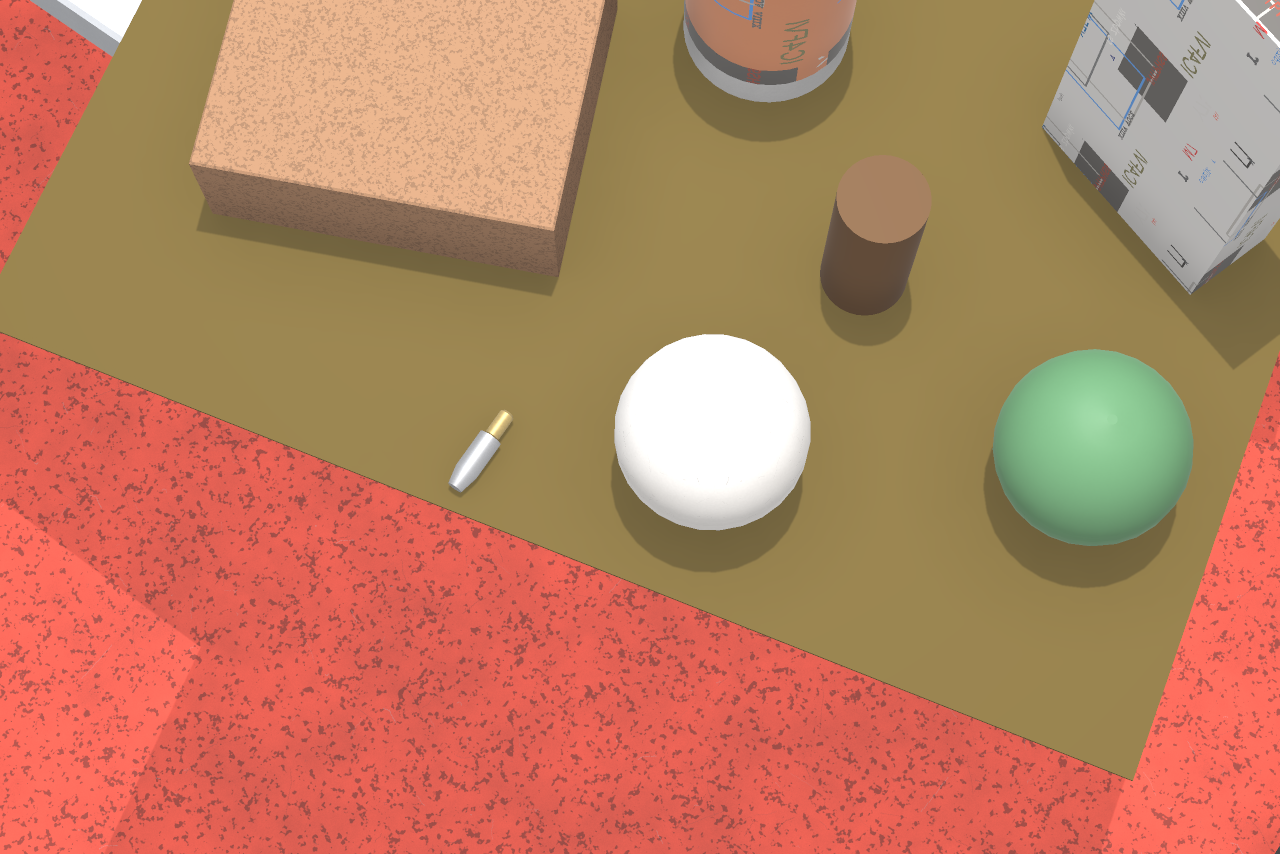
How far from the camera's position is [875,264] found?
76.2cm

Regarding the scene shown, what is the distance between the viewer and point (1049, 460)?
0.736 metres

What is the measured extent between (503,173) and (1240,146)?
24.6cm

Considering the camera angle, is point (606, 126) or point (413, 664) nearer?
point (606, 126)

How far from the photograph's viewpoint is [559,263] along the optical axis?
809mm

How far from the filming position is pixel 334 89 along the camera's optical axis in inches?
30.93

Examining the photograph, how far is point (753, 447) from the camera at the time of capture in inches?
28.88

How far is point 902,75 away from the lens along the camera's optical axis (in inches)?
33.02

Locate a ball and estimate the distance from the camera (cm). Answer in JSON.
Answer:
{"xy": [712, 432], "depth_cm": 73.1}

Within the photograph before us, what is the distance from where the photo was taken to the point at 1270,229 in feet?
2.654

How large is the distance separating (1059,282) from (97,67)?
108.2cm

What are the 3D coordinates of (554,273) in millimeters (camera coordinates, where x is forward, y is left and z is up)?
(812, 31, 55)

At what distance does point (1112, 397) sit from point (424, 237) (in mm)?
248

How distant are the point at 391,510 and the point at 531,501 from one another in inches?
32.77

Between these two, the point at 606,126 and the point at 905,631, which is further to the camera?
the point at 606,126

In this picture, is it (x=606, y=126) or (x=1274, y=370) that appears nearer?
(x=606, y=126)

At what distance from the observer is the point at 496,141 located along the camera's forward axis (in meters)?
0.780

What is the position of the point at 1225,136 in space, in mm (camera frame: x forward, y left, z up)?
(718, -187, 93)
